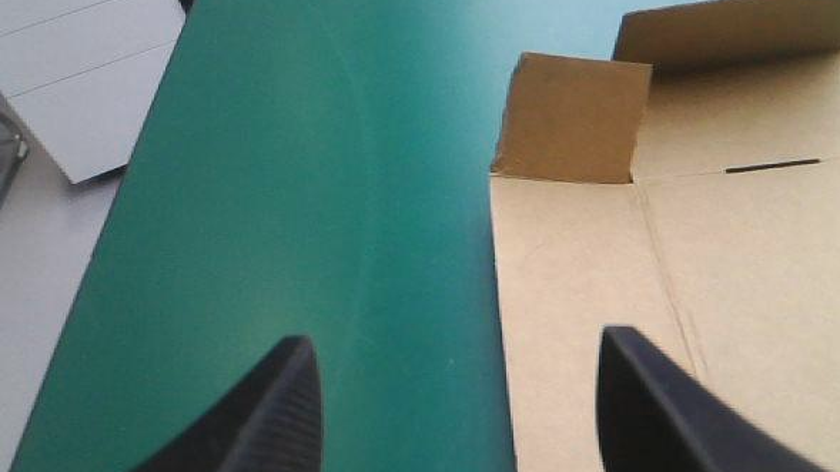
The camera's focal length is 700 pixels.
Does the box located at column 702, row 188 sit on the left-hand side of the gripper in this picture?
No
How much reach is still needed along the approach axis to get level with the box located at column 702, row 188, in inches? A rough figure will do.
13
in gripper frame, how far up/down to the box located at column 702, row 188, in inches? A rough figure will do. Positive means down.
3
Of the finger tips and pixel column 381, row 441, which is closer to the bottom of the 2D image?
Pixel column 381, row 441
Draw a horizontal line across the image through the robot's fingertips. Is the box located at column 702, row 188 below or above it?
Above
